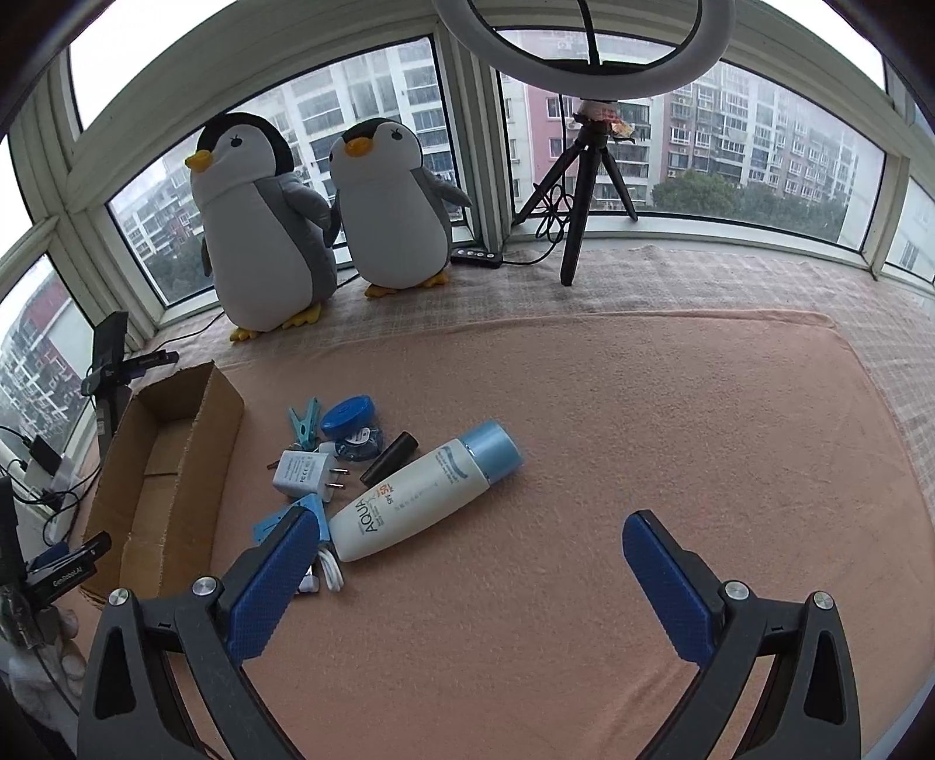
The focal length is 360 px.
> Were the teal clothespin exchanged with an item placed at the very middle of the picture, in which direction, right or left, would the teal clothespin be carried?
right
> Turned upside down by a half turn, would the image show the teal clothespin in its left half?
no
